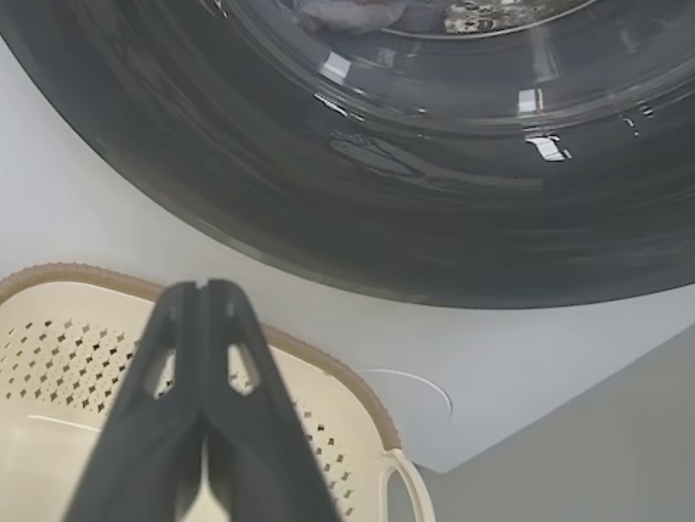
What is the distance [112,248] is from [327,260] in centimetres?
14.9

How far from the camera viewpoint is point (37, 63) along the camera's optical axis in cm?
29.4

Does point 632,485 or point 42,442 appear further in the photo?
point 632,485

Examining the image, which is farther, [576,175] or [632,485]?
[632,485]

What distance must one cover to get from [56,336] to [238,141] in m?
0.20

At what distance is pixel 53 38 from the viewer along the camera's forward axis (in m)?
0.28

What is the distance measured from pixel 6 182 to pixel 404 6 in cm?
25.3

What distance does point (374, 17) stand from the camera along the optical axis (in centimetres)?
38.0

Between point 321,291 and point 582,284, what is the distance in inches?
6.14

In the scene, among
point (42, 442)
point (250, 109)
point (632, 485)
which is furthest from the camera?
point (632, 485)

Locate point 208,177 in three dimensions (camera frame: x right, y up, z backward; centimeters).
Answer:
(-6.8, 4.1, -34.1)

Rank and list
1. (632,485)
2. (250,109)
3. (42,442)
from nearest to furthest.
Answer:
(250,109)
(42,442)
(632,485)

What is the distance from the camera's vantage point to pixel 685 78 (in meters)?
0.34

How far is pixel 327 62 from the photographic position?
0.36 meters

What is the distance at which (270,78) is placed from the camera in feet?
1.09

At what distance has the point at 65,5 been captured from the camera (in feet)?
0.90

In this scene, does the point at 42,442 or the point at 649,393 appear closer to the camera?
the point at 42,442

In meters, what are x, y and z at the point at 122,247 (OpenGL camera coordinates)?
(-0.141, 0.007, -0.429)

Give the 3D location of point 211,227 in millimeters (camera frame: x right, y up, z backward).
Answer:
(-72, 17, -366)

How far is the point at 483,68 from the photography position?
38.3 cm

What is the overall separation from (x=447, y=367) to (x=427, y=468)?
147 mm

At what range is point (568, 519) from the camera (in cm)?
69.3

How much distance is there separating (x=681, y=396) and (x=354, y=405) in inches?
23.45
